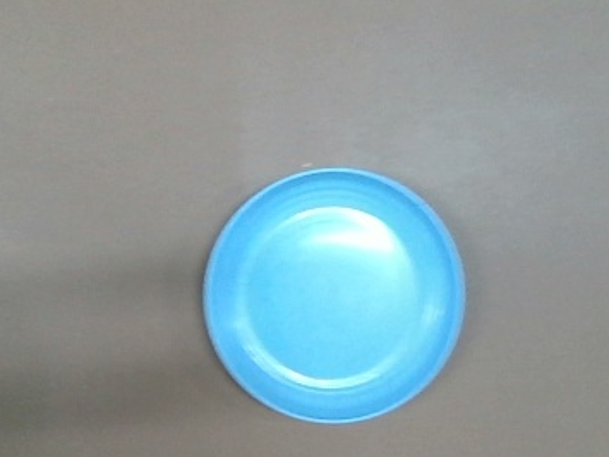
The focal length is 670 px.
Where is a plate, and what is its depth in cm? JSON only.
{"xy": [333, 294], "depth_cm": 53.1}
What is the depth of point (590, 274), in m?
0.534
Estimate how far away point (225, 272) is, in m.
0.522
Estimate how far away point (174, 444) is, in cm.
55.0
